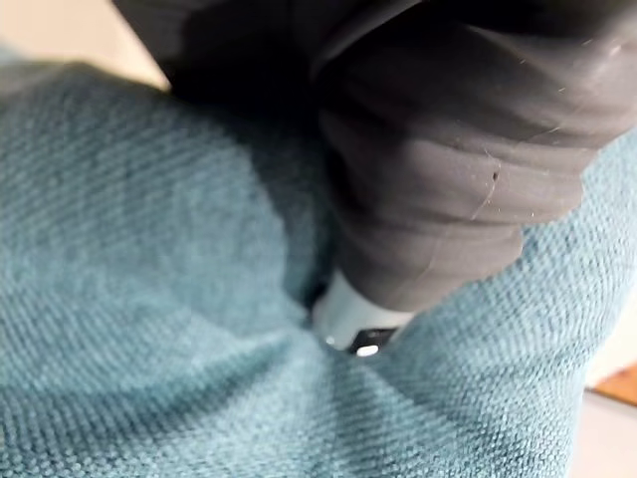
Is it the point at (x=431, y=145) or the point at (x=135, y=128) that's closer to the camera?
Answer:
The point at (x=431, y=145).
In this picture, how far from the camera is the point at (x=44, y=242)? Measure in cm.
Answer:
Approximately 7.9 centimetres.
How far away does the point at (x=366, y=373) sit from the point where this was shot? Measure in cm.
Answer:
Approximately 9.9 centimetres.
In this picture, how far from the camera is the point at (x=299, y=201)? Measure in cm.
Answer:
Approximately 8.8 centimetres.
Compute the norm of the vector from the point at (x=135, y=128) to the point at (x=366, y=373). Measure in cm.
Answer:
Approximately 9.5 centimetres.
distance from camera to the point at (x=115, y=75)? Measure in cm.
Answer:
Approximately 8.5 centimetres.
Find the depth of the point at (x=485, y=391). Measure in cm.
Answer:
Approximately 8.8 centimetres.
